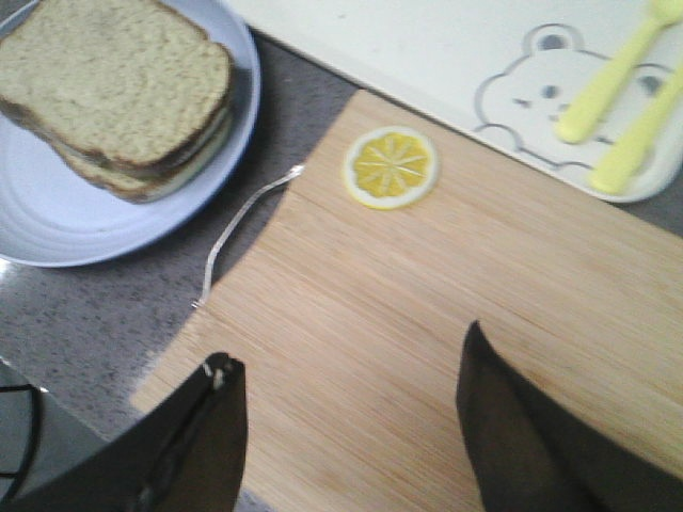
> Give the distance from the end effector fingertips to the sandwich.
27.8 centimeters
